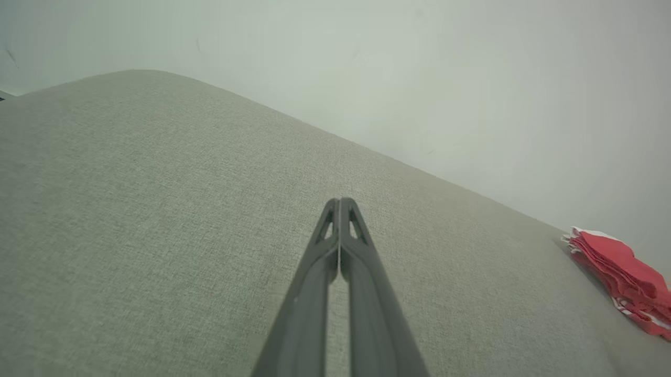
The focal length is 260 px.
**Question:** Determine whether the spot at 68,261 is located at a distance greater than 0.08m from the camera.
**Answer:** Yes

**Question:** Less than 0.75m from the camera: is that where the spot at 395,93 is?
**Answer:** Yes

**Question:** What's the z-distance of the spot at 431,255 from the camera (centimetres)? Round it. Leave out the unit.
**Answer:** 27

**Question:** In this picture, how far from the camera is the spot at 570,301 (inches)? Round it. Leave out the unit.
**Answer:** 12

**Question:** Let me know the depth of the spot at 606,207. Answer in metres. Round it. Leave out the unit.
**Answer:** 0.71

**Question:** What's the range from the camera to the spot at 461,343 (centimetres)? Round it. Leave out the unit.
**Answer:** 21

